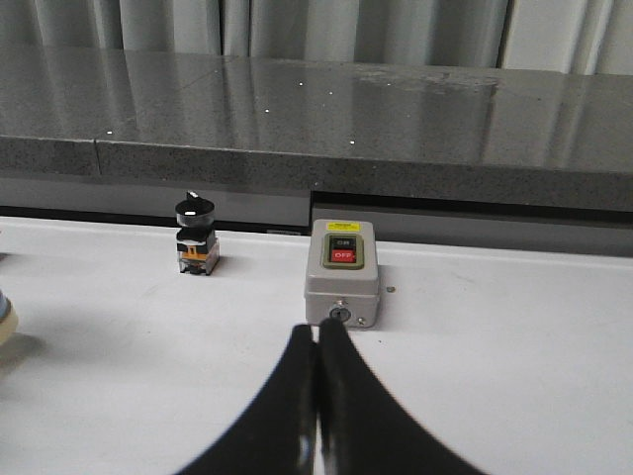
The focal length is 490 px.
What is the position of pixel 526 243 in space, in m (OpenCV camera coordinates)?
(0.228, 0.019, 0.523)

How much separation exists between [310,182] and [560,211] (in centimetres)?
26.0

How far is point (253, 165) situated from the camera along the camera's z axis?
0.49 meters

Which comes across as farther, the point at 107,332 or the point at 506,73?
the point at 506,73

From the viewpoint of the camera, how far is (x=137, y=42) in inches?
42.32

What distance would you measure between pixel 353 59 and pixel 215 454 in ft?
3.53

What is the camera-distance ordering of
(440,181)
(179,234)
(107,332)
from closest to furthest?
(107,332) < (179,234) < (440,181)

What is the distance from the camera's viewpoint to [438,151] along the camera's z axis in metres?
0.51

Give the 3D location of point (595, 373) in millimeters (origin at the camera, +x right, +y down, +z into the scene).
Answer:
(208, 108, 361)

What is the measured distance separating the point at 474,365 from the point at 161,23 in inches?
39.51

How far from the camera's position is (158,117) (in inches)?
23.08

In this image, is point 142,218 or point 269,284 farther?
point 142,218

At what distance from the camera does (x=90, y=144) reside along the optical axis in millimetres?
498

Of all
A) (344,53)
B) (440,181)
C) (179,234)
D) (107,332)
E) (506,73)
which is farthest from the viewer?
(344,53)

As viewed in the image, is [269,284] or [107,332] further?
[269,284]

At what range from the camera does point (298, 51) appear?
1100mm

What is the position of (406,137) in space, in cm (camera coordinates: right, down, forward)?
(10.6, -10.1, 55.4)

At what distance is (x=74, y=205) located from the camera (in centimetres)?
55.0

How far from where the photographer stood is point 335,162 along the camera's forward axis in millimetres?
485

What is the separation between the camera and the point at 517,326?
408mm

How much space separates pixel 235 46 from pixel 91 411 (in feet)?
2.92

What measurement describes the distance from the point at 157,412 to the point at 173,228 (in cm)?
26.2

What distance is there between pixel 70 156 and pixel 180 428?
327mm
